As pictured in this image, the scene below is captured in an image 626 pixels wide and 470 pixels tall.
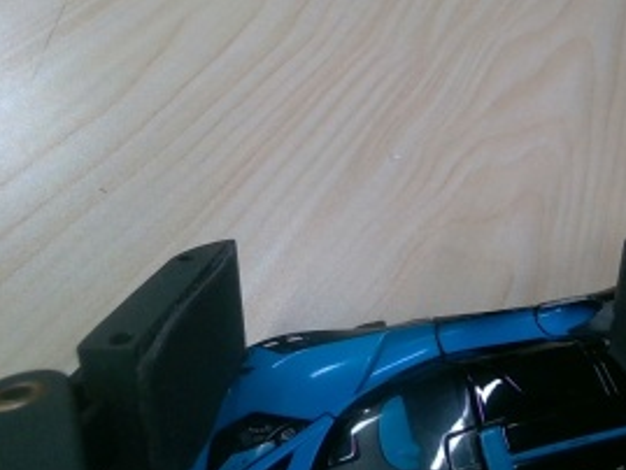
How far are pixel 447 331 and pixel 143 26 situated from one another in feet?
0.530

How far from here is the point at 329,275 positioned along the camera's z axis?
13.8cm

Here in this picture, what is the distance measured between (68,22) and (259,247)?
11.6 cm

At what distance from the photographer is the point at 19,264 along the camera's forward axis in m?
0.138

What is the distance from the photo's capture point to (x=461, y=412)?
0.082 metres

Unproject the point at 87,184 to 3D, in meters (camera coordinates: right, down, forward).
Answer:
(-0.063, -0.014, 0.152)

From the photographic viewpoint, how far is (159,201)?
0.150 m

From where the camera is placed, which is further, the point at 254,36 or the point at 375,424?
the point at 254,36

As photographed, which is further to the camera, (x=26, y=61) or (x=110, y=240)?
(x=26, y=61)

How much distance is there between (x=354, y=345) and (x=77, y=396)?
43mm

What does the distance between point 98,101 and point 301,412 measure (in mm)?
129

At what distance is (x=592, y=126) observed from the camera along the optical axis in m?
0.174

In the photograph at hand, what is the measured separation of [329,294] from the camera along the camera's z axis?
135 millimetres

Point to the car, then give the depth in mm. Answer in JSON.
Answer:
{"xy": [410, 408], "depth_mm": 84}

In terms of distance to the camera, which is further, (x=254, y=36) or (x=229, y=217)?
(x=254, y=36)

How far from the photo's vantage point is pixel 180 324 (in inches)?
2.92

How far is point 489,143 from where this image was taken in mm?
167

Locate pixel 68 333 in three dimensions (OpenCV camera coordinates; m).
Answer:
(-0.057, 0.024, 0.128)
